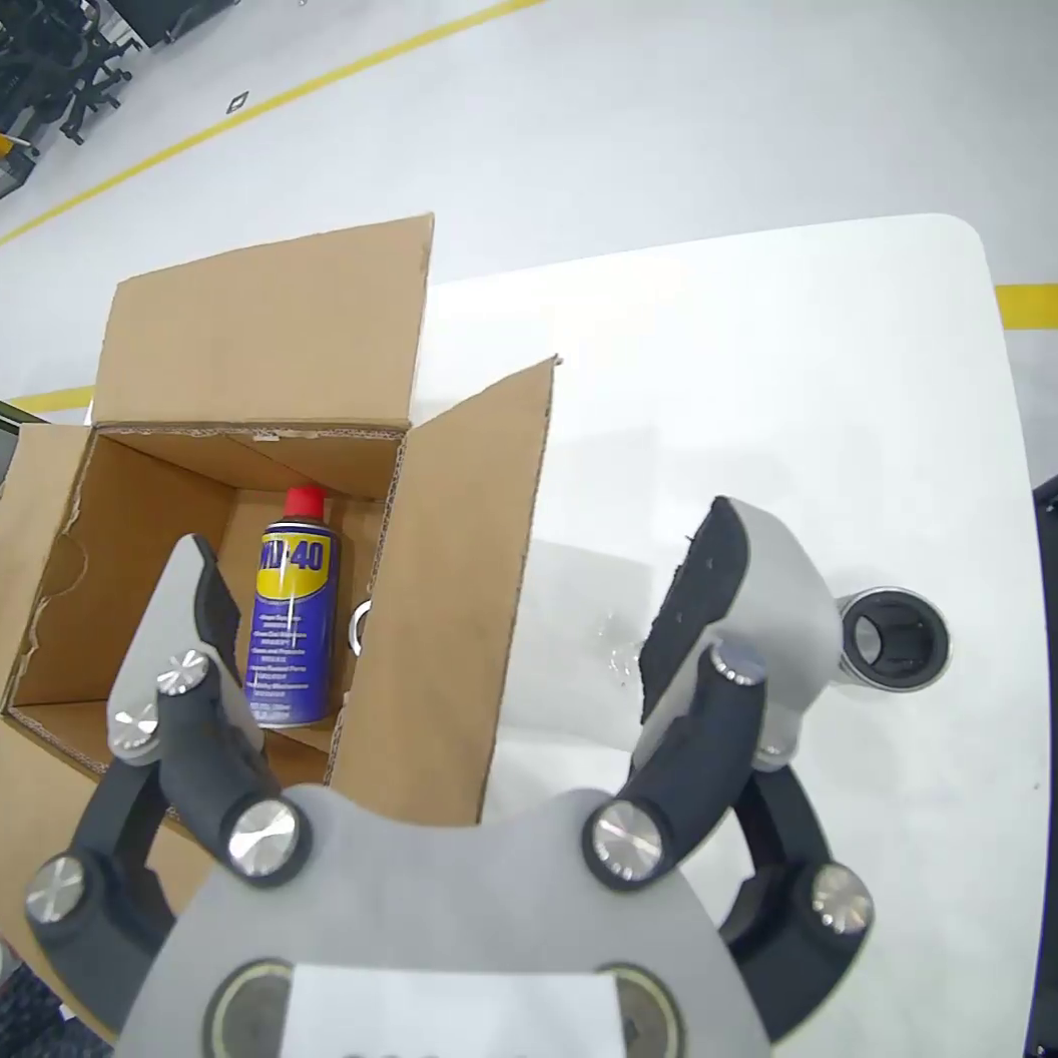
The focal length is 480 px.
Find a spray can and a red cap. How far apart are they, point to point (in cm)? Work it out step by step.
Spray can: pixel (294, 615), depth ≈ 37.4 cm
Red cap: pixel (307, 497), depth ≈ 43.0 cm
Offset in the image plane ≈ 9.4 cm
Depth offset = 43.0 - 37.4 = 5.6 cm
Straight-line distance = √(offset in the image plane² + depth offset²) = √(9.4² + 5.6²) = 10.9 cm
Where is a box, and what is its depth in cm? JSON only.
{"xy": [253, 373], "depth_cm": 30.4}
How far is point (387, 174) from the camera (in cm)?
164.0
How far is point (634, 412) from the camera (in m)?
0.38
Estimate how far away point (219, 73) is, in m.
2.42
